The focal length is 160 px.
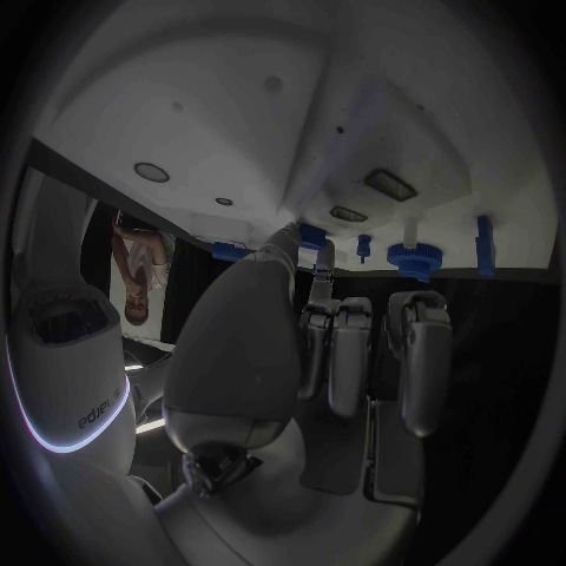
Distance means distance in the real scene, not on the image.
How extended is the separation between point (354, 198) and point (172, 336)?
1646mm

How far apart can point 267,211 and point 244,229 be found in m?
0.065

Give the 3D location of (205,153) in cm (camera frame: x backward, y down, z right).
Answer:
(-5.4, -4.4, -3.4)

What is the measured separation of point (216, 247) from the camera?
24.3cm

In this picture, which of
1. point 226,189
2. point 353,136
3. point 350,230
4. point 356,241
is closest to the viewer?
point 353,136

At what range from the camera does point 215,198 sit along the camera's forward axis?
0.097 metres

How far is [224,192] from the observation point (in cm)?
8.8

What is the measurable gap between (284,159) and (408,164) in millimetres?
46

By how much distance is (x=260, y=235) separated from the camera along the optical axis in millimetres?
213

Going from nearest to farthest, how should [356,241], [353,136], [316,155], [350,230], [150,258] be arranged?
[353,136], [316,155], [350,230], [356,241], [150,258]

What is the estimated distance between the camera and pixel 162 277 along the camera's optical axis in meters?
0.853

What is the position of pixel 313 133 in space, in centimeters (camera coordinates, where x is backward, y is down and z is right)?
(-5.0, -4.6, 1.0)

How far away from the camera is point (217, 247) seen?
24.2 cm

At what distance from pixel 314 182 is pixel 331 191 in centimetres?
1.3

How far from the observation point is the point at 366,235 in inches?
5.32

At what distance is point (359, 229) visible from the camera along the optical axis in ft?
0.353

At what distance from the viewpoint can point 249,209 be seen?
110 millimetres

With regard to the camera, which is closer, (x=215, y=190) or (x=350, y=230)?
(x=215, y=190)

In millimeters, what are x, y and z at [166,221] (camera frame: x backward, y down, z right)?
(-213, -83, -198)

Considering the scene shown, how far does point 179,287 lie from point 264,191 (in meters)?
1.459

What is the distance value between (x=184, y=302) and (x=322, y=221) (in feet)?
4.773

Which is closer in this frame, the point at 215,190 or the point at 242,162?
the point at 242,162

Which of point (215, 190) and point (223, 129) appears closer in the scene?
point (223, 129)
